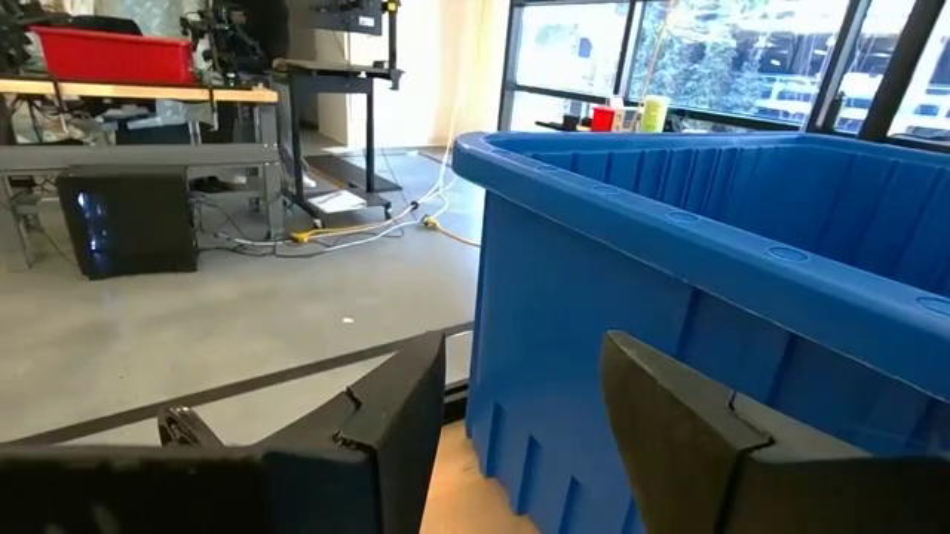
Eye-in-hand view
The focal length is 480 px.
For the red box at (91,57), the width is 8.2 in.
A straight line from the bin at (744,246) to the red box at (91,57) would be 109.6 in long.
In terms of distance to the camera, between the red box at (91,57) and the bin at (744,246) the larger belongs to the red box.
